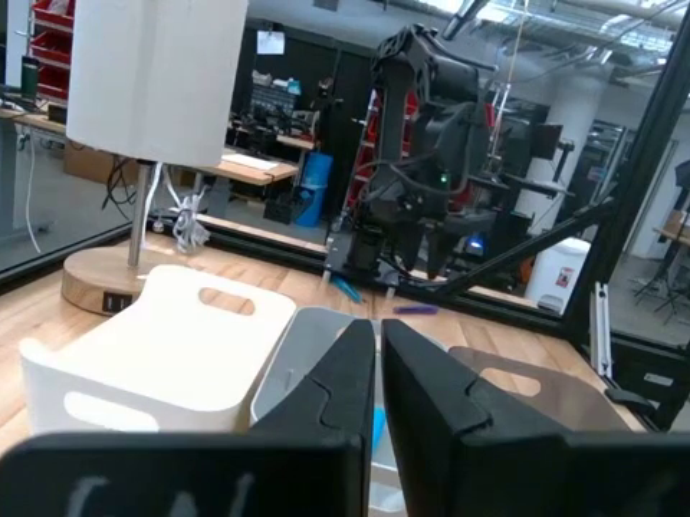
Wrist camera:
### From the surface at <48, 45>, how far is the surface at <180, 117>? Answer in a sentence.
The surface at <48, 45> and the surface at <180, 117> are 399.4 cm apart.

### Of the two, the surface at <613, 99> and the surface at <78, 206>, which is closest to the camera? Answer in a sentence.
Of the surface at <613, 99> and the surface at <78, 206>, the camera is closer to the surface at <78, 206>.

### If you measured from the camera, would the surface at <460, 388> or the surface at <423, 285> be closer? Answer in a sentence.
Of the surface at <460, 388> and the surface at <423, 285>, the shallower in depth is the surface at <460, 388>.

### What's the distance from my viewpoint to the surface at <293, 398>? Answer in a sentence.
The surface at <293, 398> sits 6.8 cm from the camera.

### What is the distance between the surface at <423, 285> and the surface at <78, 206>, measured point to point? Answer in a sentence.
A straight line from the surface at <423, 285> to the surface at <78, 206> would be 301.3 cm long.

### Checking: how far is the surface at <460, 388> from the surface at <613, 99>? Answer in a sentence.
The vector from the surface at <460, 388> to the surface at <613, 99> has a length of 481.7 cm.

